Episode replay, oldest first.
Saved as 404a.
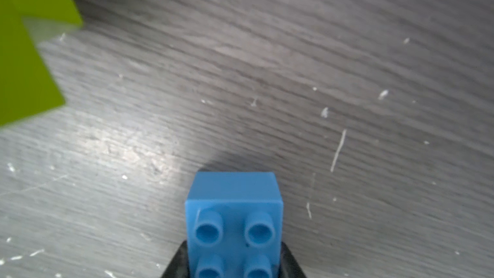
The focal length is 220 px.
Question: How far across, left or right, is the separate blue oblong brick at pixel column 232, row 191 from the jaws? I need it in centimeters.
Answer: 0.9 to the left

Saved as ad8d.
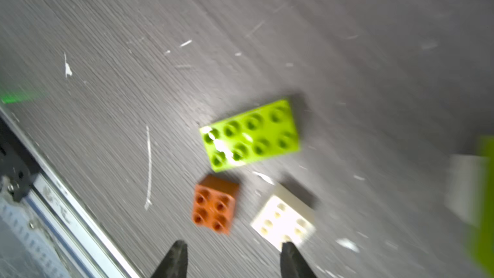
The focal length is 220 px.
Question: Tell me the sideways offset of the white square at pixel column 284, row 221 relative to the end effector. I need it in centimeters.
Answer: 2.1 to the right

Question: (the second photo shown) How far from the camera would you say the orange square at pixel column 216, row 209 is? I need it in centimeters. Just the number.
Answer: 15.9

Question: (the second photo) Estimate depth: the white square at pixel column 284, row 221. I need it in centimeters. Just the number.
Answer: 14.8

